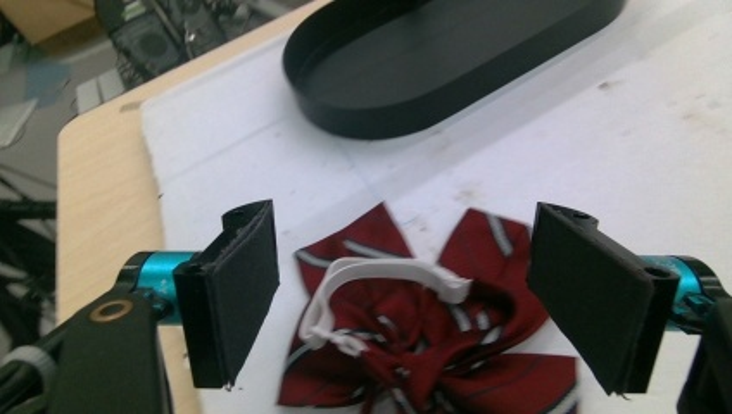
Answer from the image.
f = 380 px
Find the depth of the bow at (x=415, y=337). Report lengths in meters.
0.177 m.
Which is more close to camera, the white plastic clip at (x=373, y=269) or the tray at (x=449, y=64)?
The white plastic clip.
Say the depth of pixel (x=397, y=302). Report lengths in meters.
0.191 m.
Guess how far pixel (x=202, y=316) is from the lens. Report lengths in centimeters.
6.6 cm.
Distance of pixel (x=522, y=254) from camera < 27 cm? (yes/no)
Yes.
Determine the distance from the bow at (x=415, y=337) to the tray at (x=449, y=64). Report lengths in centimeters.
21.5 cm.
